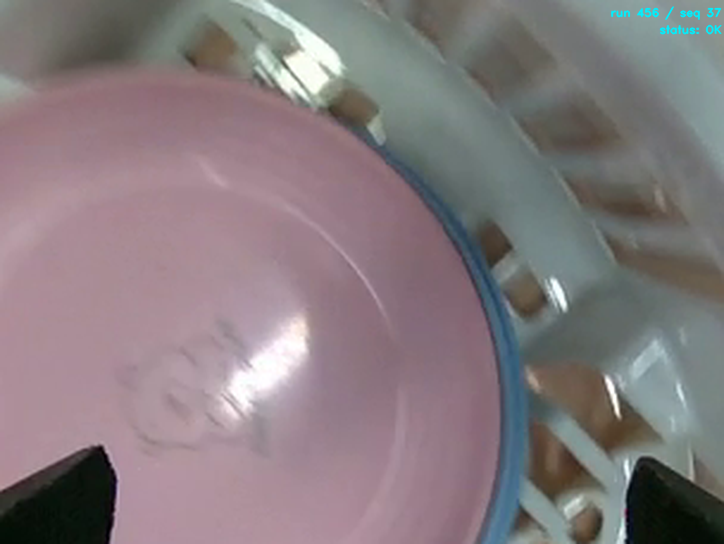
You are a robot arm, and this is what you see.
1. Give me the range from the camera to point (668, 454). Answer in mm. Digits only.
302
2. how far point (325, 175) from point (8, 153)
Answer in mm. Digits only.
89
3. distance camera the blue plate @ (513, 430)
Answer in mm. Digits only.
277
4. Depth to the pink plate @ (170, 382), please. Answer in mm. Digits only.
294
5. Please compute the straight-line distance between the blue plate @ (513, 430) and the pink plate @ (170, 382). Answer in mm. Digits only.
108
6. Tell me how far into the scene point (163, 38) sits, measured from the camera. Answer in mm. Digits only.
306
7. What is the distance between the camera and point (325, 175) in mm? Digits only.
276
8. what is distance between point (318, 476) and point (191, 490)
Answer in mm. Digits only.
41
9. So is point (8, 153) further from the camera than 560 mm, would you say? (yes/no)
no
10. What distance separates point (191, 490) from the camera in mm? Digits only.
298
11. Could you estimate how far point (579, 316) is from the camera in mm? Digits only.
327
